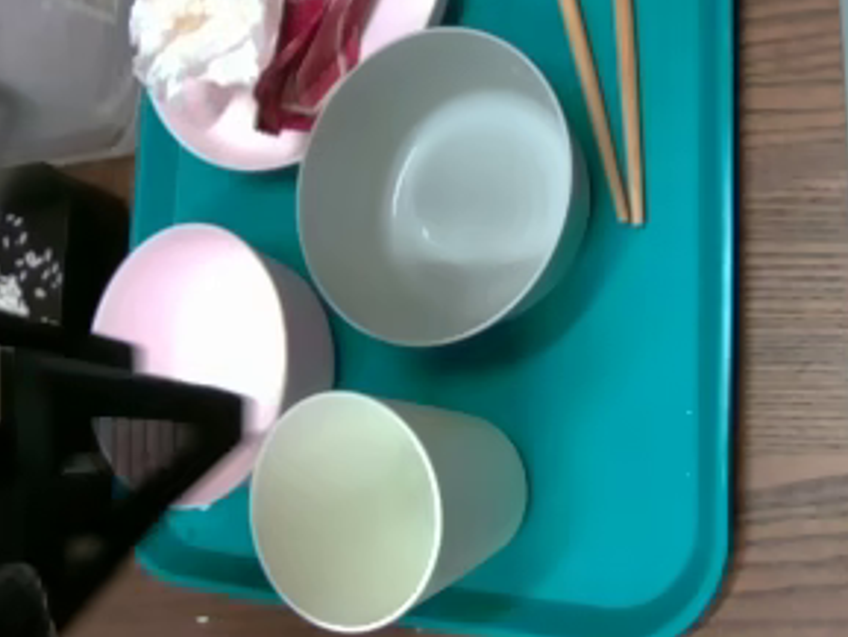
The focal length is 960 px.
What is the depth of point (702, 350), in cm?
34.4
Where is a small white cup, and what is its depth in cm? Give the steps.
Pixel: (388, 494)
Opposite edges: (264, 567), (481, 422)
Size in the image = sqrt((481 - 264)^2 + (567 - 422)^2) = 261 px
True size ≈ 9.0 cm
Depth = focal length * true size / size in the image = 960 * 9.0 / 261 = 33.1 cm
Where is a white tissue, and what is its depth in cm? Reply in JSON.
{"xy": [206, 10], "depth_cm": 44.1}
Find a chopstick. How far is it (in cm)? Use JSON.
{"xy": [573, 16], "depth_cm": 38.0}
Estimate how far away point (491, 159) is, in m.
0.391
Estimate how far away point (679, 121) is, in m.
0.360
